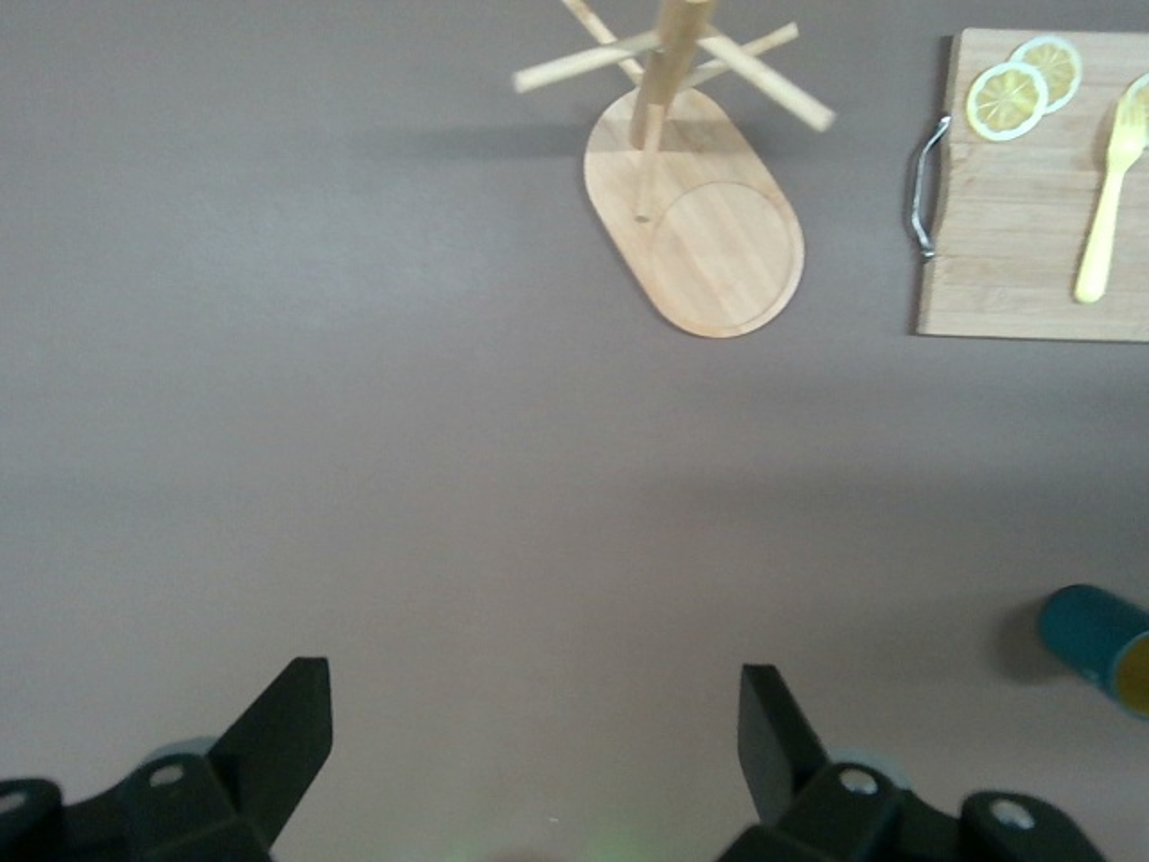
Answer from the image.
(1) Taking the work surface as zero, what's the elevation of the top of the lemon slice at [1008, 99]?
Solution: roughly 0.9 inches
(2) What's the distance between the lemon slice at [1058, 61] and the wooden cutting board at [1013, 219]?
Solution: roughly 4.7 inches
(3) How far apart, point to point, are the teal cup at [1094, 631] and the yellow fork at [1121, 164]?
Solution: roughly 15.2 inches
